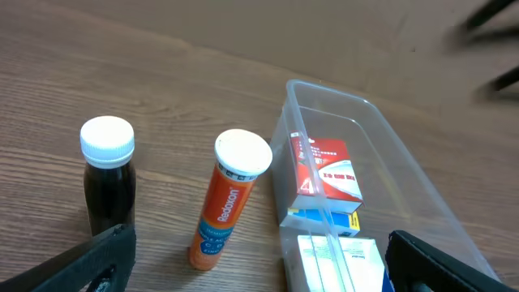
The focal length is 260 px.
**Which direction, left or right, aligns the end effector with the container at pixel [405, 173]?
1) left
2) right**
2)

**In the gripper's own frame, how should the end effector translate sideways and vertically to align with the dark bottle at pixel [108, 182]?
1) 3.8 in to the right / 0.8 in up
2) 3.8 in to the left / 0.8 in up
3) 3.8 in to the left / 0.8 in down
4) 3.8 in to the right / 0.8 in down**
3)

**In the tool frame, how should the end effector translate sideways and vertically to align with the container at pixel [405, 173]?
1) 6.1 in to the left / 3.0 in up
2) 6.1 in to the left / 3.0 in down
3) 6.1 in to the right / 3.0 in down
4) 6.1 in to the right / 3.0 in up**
3)

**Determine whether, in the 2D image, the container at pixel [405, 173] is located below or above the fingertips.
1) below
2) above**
2)

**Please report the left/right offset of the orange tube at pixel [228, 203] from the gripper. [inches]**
0.7 in to the left

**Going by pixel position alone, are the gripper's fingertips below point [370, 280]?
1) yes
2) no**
2)

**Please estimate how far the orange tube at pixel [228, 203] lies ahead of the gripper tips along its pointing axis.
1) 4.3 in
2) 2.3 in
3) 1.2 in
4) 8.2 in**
2)

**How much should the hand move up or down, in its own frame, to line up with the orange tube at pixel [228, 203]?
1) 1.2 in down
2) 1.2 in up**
1)

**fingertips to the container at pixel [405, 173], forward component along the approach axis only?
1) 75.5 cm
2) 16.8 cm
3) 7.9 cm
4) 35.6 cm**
2)

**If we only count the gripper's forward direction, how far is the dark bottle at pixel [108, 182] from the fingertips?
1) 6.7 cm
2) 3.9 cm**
1)

